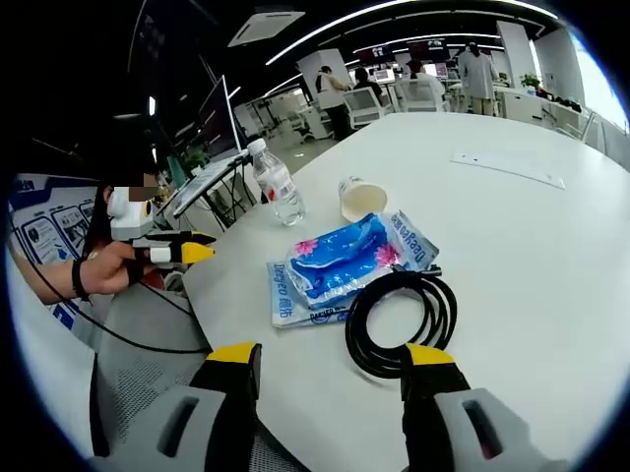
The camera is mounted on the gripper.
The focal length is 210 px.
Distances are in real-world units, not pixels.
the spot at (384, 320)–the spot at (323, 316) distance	6.8 cm
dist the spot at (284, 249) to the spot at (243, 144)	36.0 cm
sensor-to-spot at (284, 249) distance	35.9 cm
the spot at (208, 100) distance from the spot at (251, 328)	67.4 cm
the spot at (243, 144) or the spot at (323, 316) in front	the spot at (323, 316)
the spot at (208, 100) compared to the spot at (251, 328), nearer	the spot at (251, 328)
